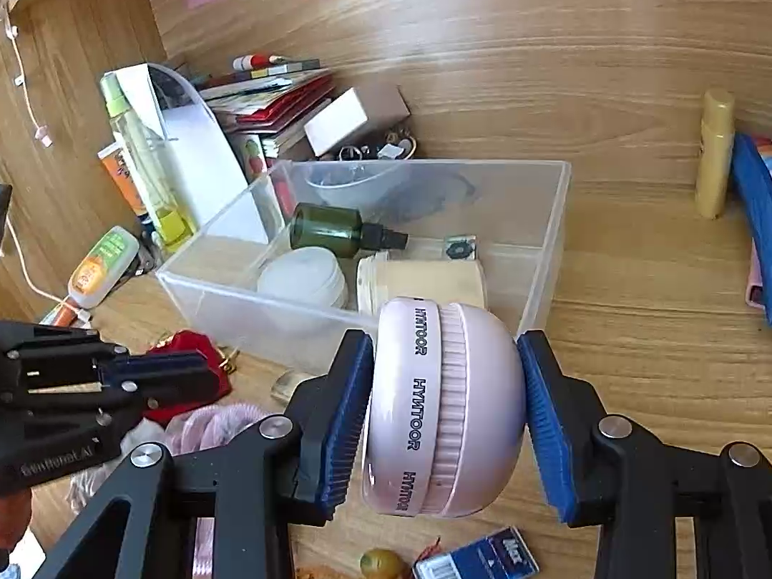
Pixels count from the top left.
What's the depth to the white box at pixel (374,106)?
about 14.8 inches
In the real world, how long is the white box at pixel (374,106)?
about 3.8 inches
